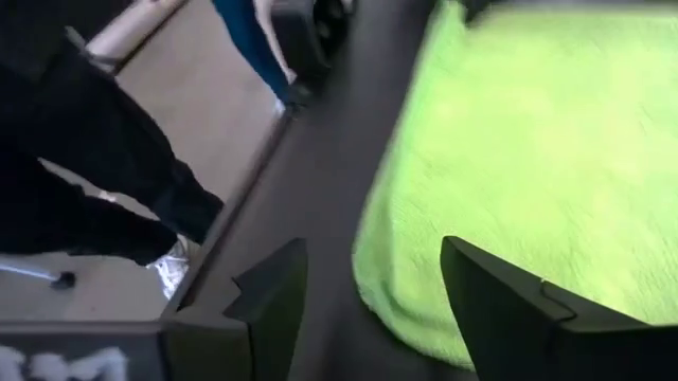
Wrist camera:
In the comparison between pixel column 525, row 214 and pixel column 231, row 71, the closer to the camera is pixel column 525, row 214.
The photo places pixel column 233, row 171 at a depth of 1223 millimetres.
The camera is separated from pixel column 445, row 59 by 199 millimetres.
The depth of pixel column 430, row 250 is 149 millimetres.
